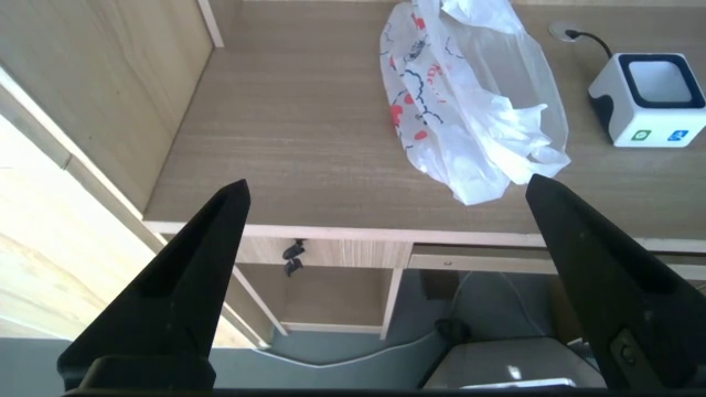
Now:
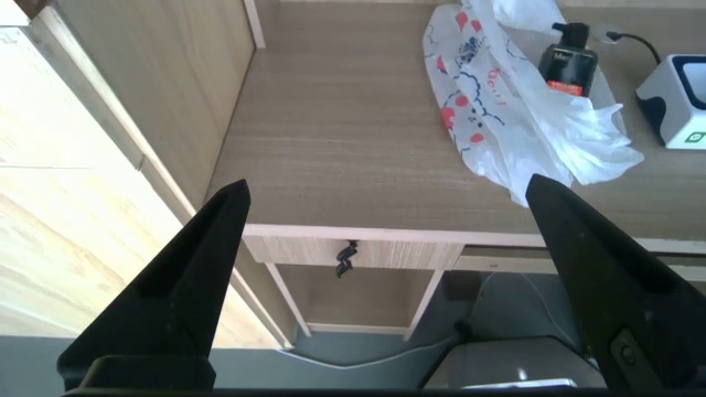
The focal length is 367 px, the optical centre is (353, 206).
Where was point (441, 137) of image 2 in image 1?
[390, 135]
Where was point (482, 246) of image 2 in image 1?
[431, 244]
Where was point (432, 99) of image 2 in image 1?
[384, 97]
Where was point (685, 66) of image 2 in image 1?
[631, 65]
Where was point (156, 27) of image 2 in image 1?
[81, 26]
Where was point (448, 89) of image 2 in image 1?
[398, 87]
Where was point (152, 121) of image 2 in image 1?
[78, 121]
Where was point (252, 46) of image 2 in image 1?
[209, 46]
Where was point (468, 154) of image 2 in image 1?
[411, 152]
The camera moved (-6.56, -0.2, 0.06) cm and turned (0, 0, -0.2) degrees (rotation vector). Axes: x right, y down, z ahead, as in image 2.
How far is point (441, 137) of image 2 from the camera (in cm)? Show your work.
In image 1: (390, 135)
Lens distortion: small
Corrected for the turn = (390, 135) rotated by (0, 0, 0.2) degrees = (390, 135)
Parallax in x = 390 - 441 = -51 px
Pixels from centre = 390 - 353 = 37 px
Depth = (focal length · move right - pixels from centre · move ahead) / parallax = (367 · (-6.56) - 37 · 0.06) / (-51) = (-2407.52 - 2.22) / (-51) = -2409.74 / (-51) = 47.2 cm
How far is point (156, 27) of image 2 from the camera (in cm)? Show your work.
In image 1: (81, 26)
Lens distortion: small
Corrected for the turn = (81, 26) rotated by (0, 0, 0.2) degrees = (82, 25)
Parallax in x = 82 - 156 = -74 px
Pixels from centre = 82 - 353 = -271 px
Depth = (focal length · move right - pixels from centre · move ahead) / parallax = (367 · (-6.56) - (-271) · 0.06) / (-74) = (-2407.52 - (-16.26)) / (-74) = -2391.26 / (-74) = 32.3 cm
